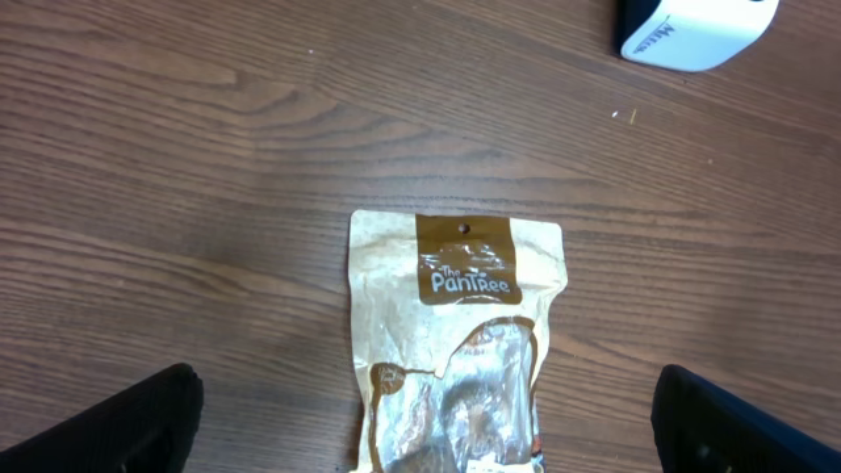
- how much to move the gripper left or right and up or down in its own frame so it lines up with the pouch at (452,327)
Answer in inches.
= right: 0.8, then down: 3.9
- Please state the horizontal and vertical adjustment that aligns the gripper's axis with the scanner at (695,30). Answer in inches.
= right: 7.6, then up: 2.8
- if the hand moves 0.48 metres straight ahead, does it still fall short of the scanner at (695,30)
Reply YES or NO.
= NO
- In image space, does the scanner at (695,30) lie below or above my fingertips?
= above
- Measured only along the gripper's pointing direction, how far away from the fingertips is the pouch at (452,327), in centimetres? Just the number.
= 14.9
